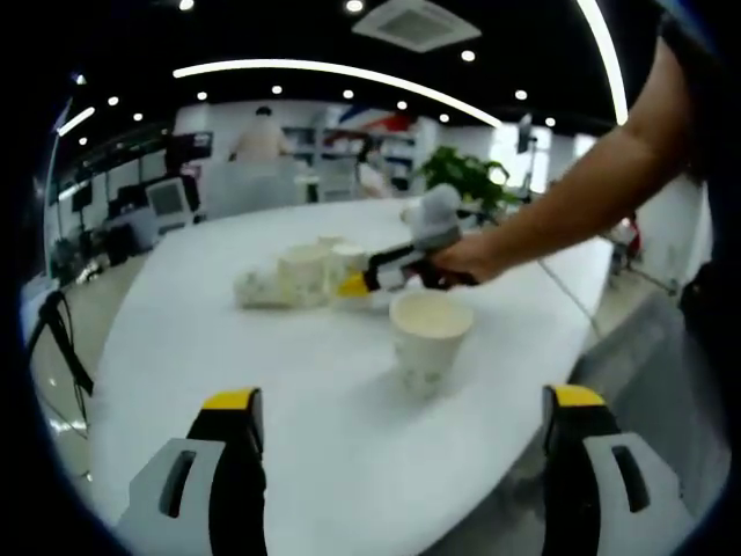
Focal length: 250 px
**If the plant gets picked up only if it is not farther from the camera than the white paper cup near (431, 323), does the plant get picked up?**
no

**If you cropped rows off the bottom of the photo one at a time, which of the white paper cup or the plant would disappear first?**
the white paper cup

